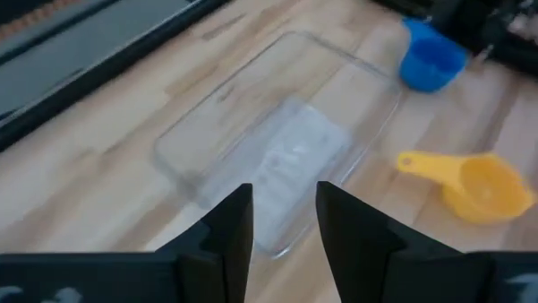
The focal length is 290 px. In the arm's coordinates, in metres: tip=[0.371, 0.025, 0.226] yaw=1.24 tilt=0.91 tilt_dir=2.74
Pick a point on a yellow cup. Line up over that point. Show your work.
Yellow cup: at (489, 195)
Where the gripper would land: (248, 278)
Error right in the picture ≈ 0.291 m
Error up in the picture ≈ 0.091 m
Picture right, in the arm's axes = (cos(yaw), sin(yaw)) = (cos(1.24), sin(1.24)) = (0.325, 0.946)
Picture up, in the arm's axes = (-sin(yaw), cos(yaw)) = (-0.946, 0.325)
Move = error right × picture right + error up × picture up = 0.291 × (0.325, 0.946) + 0.091 × (-0.946, 0.325) = (0.008, 0.305) m
Goal = tip + move = (0.371, 0.025) + (0.008, 0.305) = (0.379, 0.330) m
Distance to move = √(0.008² + 0.305²) = 0.305 m
Already lined up (within 0.02 m)? 0.305 ≥ 0.02, so no
